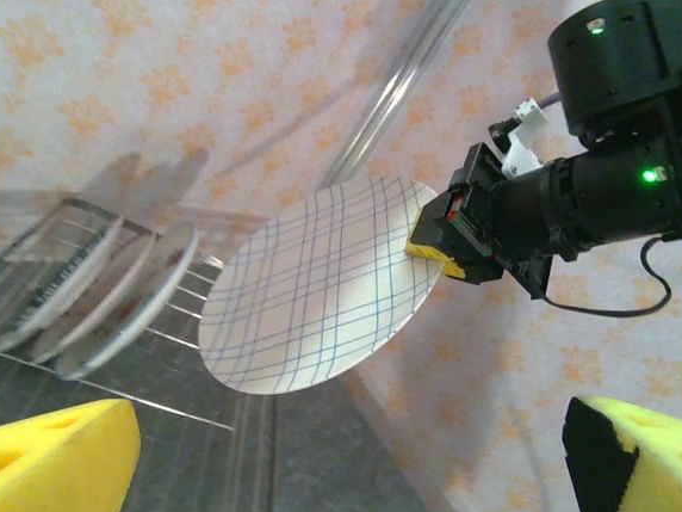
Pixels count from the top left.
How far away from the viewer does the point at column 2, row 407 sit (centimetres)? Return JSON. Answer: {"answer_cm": 45.9}
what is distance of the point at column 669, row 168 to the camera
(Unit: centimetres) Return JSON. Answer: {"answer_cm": 22.6}
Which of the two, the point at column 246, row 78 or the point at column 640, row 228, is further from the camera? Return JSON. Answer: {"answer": "point at column 246, row 78"}
